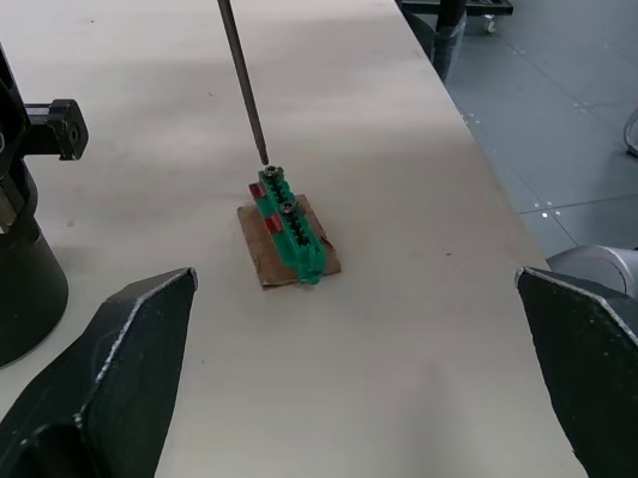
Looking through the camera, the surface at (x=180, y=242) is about 17.3 cm away.
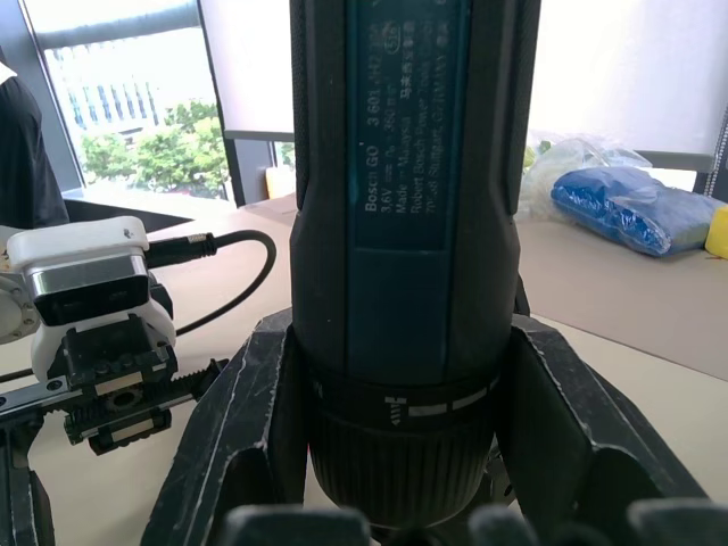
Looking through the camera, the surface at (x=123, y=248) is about 18.0 cm away.
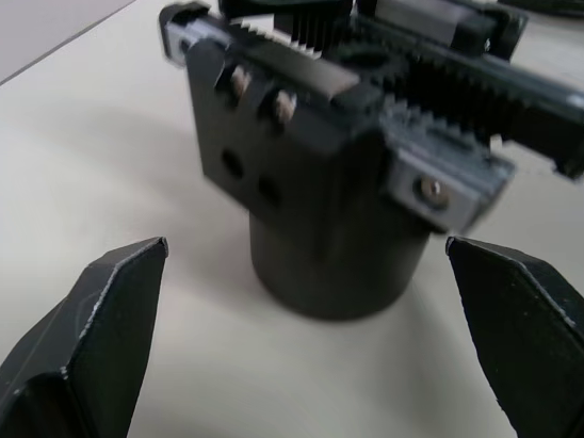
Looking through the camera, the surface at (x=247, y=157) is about 8.1 cm away.
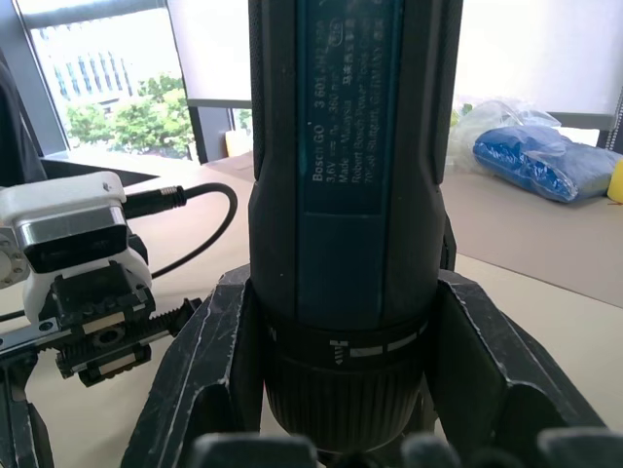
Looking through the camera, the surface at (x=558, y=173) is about 42.5 cm away.
